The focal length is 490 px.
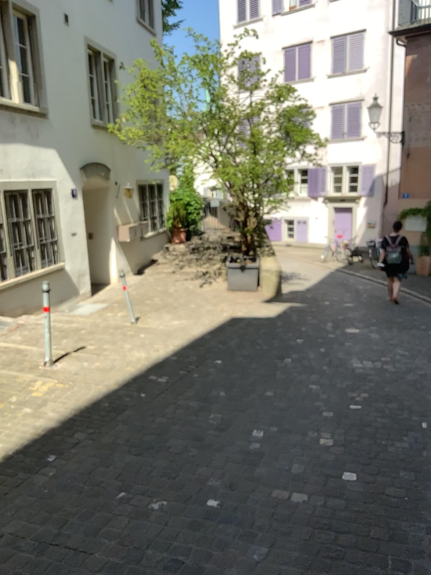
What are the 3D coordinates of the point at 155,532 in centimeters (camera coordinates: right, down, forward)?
(-31, 123, 242)

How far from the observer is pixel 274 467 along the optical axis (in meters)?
3.02

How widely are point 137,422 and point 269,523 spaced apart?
5.05 feet

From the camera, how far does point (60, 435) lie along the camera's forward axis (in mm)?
3486

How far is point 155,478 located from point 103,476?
0.32 meters

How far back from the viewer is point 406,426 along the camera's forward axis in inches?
140

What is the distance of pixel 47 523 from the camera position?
2.51 metres

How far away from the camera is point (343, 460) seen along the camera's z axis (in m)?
3.09

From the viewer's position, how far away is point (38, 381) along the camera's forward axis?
449 cm

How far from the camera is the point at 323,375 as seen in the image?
4.80 m

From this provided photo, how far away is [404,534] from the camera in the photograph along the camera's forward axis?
237cm

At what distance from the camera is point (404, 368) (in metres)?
4.90

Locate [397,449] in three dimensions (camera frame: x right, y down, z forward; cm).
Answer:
(120, 109, 323)

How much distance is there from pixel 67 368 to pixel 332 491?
3081 mm

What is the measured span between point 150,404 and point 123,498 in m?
1.37

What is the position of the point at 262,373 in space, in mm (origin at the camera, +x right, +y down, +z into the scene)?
(466, 877, 4895)
